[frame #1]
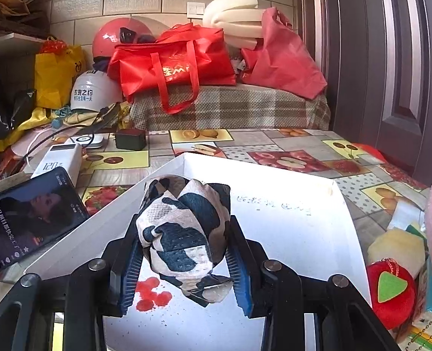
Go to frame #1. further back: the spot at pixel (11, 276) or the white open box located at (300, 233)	white open box located at (300, 233)
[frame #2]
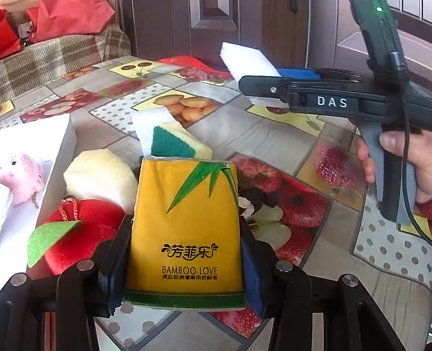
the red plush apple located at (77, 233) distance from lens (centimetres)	11
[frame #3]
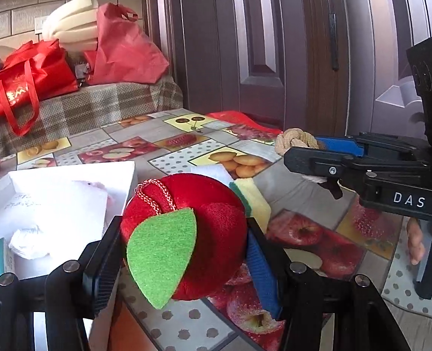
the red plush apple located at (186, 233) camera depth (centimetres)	8
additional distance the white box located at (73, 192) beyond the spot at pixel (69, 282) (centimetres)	16
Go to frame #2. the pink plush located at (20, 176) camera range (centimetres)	16
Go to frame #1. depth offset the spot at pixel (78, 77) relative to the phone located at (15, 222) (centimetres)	54
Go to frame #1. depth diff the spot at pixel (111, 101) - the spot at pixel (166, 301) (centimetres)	59
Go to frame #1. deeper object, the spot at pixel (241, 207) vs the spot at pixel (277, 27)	spot at pixel (277, 27)
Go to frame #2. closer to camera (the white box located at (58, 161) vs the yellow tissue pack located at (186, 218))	yellow tissue pack
